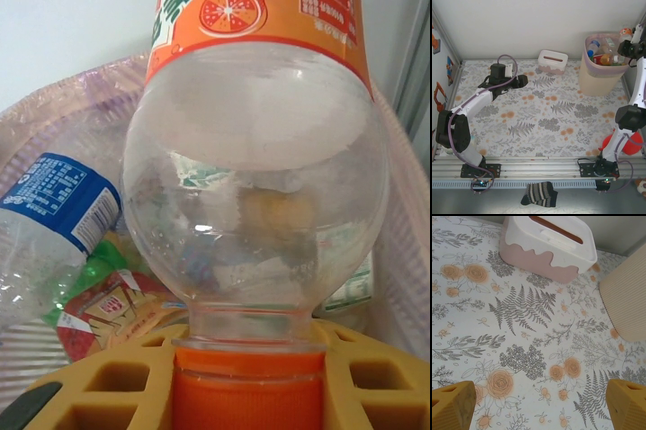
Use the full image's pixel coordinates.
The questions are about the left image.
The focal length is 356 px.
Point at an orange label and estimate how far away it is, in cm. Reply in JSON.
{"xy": [281, 23], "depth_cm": 8.8}
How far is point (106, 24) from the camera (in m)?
0.34
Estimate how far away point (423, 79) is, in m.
0.38
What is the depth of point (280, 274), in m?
0.08
